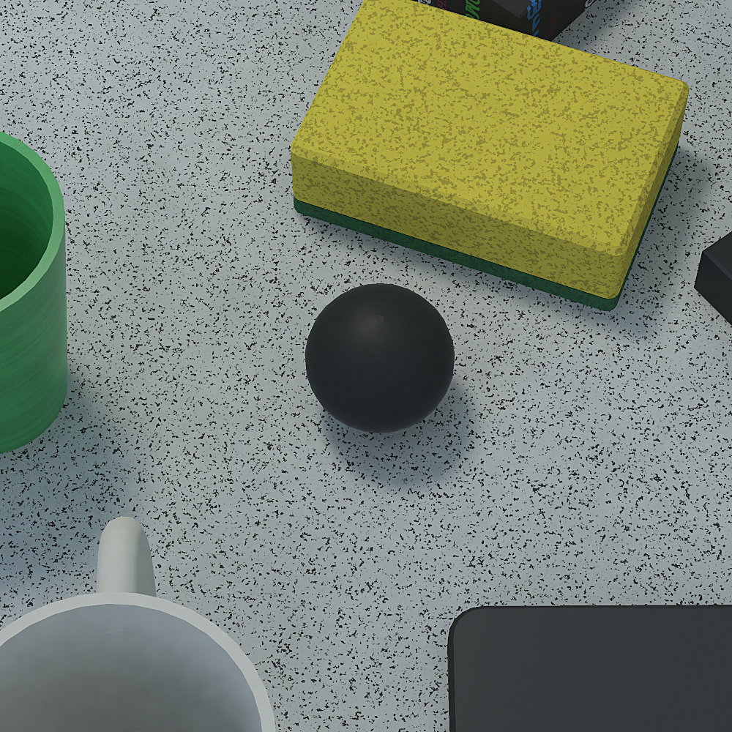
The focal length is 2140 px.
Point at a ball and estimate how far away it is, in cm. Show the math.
Location: (379, 358)
Endpoints: (305, 358), (454, 358)
Span in pixels = 454 - 305 = 149 px
Real span ≈ 4.2 cm
Distance from the camera = focal length × real span / span in pixels = 2140 × 4.2 / 149 = 60.3 cm
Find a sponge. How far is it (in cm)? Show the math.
Location: (489, 148)
Endpoints: (318, 91), (656, 200)
Span in pixels = √((656 - 318)² + (200 - 91)²) = 355 px
Real span ≈ 10.7 cm
Distance from the camera = focal length × real span / span in pixels = 2140 × 10.7 / 355 = 64.5 cm
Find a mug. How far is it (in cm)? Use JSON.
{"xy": [126, 658], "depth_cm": 51.7}
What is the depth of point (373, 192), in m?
0.638
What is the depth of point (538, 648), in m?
0.581
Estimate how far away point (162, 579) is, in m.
0.601
